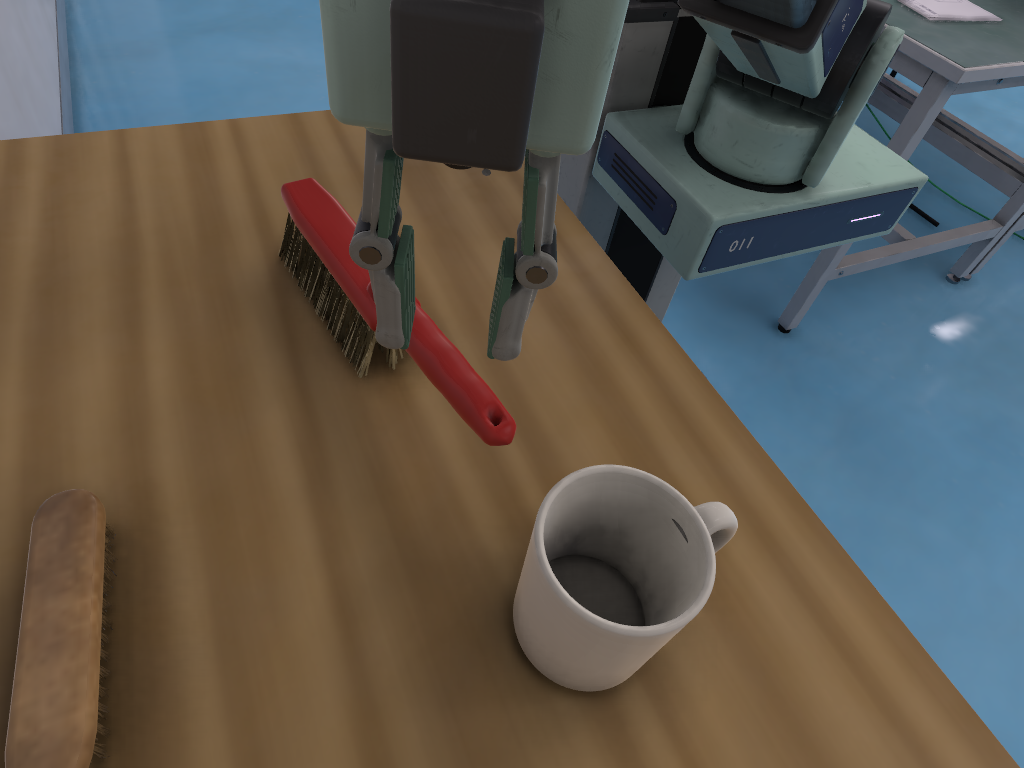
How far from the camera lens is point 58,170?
0.537m

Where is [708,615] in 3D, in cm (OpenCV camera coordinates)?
(11.1, 13.1, 35.6)

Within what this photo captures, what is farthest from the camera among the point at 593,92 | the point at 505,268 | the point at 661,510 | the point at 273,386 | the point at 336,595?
the point at 273,386

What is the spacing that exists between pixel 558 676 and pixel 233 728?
0.154m

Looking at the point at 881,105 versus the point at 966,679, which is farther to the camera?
the point at 881,105

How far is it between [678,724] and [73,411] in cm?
39.5

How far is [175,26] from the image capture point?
250.0cm

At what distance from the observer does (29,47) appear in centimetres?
169.1

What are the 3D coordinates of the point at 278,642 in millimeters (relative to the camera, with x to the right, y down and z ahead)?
(-118, 131, 318)

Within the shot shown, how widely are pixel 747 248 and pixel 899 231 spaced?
1334 millimetres

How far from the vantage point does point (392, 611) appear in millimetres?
335

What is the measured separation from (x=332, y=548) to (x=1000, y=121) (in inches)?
147.27

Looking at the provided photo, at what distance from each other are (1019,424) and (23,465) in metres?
2.075

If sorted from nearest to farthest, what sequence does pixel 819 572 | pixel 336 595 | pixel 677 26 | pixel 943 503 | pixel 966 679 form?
pixel 336 595 → pixel 819 572 → pixel 677 26 → pixel 966 679 → pixel 943 503

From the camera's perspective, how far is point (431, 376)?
14.12 inches

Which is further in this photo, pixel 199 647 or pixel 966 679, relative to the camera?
pixel 966 679

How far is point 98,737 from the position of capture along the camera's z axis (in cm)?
28.3

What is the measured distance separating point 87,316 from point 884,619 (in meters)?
0.552

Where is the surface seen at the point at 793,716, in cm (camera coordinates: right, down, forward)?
(14.6, 17.3, 32.6)

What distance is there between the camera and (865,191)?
753mm

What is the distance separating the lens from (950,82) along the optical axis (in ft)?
4.026

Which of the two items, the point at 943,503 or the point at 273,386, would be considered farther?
the point at 943,503

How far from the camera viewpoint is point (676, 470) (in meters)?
0.417
